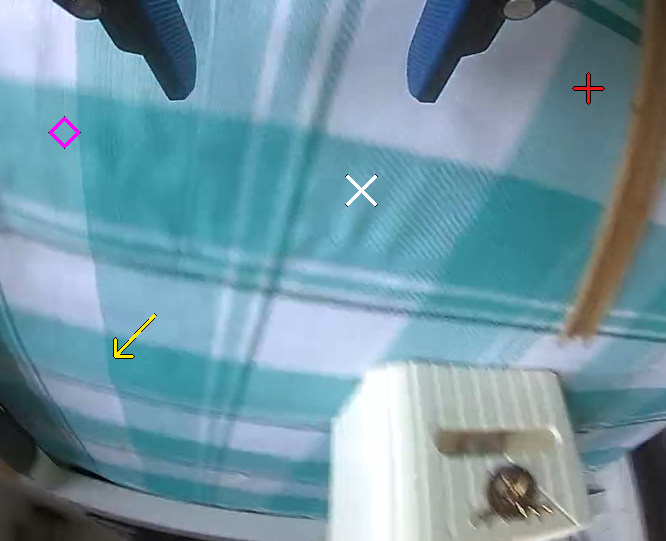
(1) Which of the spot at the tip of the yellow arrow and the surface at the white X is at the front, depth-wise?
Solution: The surface at the white X.
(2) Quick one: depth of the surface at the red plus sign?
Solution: Roughly 14.2 cm.
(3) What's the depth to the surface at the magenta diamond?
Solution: Roughly 15.4 cm.
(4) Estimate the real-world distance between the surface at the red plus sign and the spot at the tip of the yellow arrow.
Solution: Roughly 32.3 cm.
